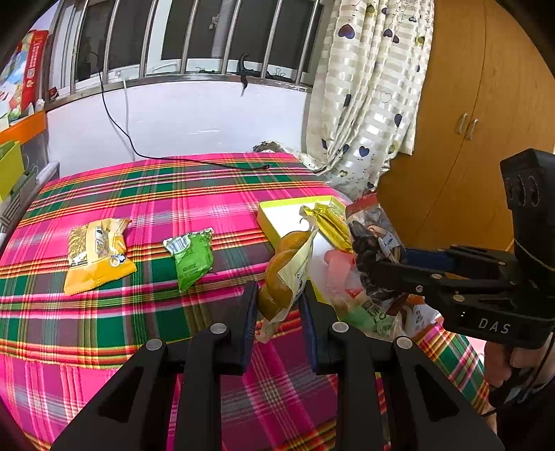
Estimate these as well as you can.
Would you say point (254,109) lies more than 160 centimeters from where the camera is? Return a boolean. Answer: False
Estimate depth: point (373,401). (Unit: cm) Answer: 4.1 centimeters
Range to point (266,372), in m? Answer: 0.171 meters
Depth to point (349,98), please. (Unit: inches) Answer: 25.7 inches
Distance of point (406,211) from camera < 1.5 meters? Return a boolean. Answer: True
